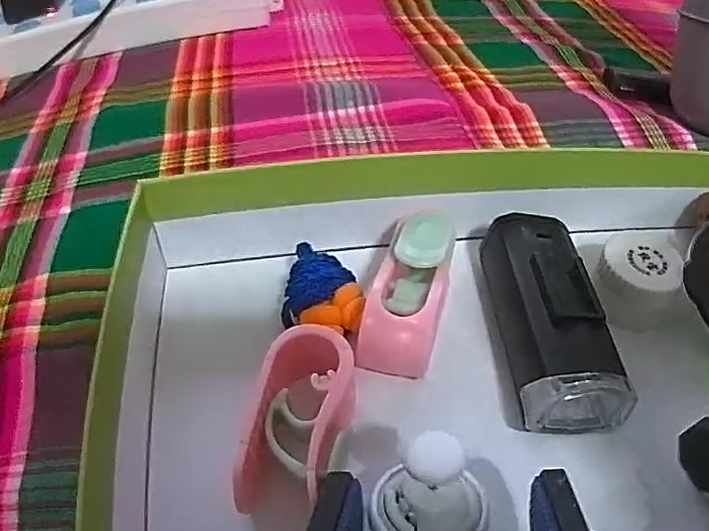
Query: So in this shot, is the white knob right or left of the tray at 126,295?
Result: Right.
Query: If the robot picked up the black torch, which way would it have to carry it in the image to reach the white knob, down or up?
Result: Down.
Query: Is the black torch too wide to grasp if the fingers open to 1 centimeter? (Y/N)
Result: Y.
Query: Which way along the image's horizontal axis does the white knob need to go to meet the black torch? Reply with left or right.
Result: Right.
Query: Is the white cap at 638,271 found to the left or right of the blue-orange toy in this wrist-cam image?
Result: Right.
